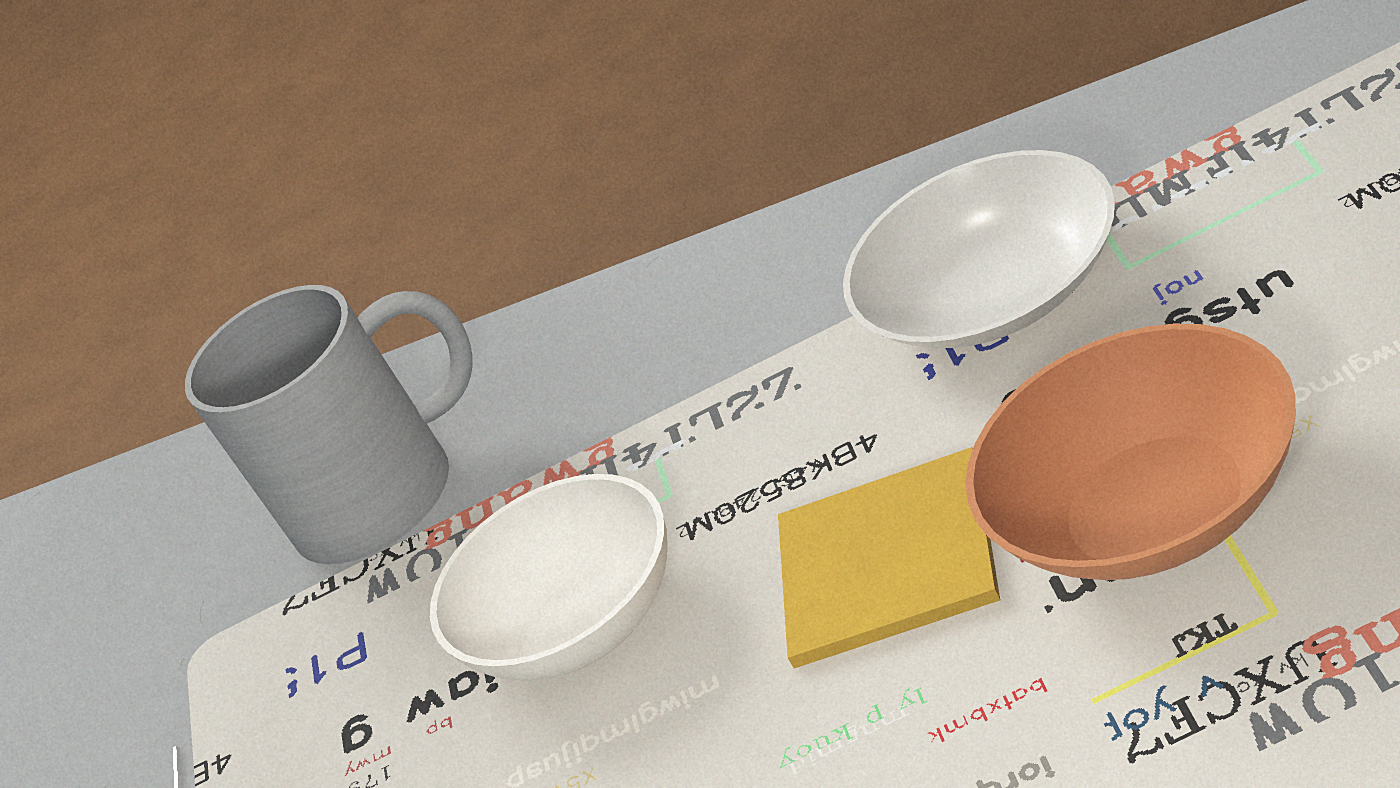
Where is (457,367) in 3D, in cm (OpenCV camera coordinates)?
(-10.6, -1.2, 116.3)

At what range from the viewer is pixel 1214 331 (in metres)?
0.967

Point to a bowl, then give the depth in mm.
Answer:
[980, 249], 1117 mm

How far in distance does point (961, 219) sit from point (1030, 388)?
0.157 meters

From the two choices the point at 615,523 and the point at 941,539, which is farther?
the point at 615,523

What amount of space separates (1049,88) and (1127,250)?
4.677 ft

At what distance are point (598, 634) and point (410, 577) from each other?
0.501 ft

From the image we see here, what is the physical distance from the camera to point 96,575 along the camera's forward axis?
1.227 metres

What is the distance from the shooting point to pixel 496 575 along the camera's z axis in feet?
3.512

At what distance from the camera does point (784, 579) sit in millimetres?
1010

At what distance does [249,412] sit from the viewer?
1.098 metres

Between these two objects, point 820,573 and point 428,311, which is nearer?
point 820,573

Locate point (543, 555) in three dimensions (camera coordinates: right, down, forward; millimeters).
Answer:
(-63, 65, 1075)

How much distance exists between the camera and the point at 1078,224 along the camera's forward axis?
109.3cm

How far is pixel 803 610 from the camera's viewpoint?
3.254 feet

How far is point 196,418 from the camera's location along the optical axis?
2684 mm

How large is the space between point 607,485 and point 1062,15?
160.4 cm

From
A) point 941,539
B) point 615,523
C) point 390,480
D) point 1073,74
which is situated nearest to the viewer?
point 941,539
